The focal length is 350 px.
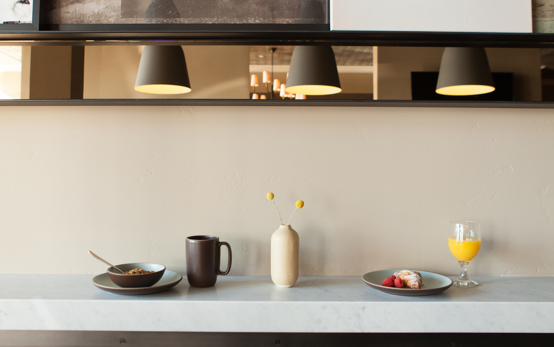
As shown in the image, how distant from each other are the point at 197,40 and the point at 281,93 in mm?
316

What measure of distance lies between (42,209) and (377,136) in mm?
1170

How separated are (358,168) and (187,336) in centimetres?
75

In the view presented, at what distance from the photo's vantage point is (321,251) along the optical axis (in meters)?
1.19

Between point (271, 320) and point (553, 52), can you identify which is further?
point (553, 52)

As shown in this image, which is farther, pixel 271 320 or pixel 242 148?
pixel 242 148

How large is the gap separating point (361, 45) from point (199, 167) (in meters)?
0.66

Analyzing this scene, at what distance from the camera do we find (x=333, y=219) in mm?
1195

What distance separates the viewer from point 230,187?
1198 mm

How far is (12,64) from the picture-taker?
3.72 feet

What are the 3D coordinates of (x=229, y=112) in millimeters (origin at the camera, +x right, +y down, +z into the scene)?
(-163, -208, 1210)

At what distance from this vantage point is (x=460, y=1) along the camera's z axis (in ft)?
3.51

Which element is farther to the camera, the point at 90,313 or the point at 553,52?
the point at 553,52

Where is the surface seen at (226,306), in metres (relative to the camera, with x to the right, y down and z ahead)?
(-0.13, 0.35, 0.92)

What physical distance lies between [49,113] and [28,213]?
1.14ft

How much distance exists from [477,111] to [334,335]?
0.88m

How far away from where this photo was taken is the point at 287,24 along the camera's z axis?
3.58 ft

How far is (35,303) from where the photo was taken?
92cm

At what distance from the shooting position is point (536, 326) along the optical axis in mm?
901

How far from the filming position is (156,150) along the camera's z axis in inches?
47.4

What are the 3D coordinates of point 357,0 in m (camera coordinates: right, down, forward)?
(0.24, -0.53, 1.07)
